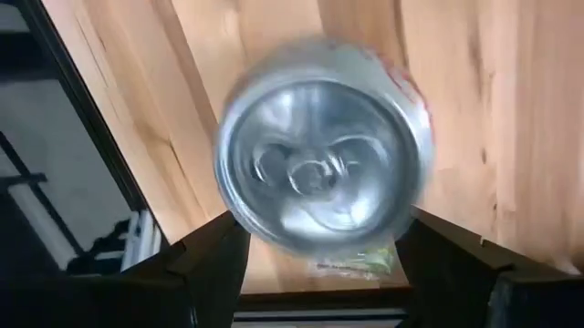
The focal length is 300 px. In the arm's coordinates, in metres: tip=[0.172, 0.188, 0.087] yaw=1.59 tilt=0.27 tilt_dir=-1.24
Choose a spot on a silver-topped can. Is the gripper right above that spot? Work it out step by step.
Silver-topped can: at (325, 148)
Going straight down, the gripper lands at: (326, 214)
Offset right in the picture ≈ 0.002 m
Offset up in the picture ≈ 0.034 m
Picture right, in the arm's axes = (cos(yaw), sin(yaw)) = (cos(1.59), sin(1.59)) = (-0.019, 1.000)
Picture up, in the arm's axes = (-sin(yaw), cos(yaw)) = (-1.000, -0.019)
Move = offset right × picture right + offset up × picture up = 0.002 × (-0.019, 1.000) + 0.034 × (-1.000, -0.019) = (-0.034, 0.001) m
New position = tip + move = (0.172, 0.188) + (-0.034, 0.001) = (0.138, 0.189) m
Distance to move = √((-0.034)² + 0.001²) = 0.034 m
Lined up (within 0.02 m)? 0.034 ≥ 0.02, so no
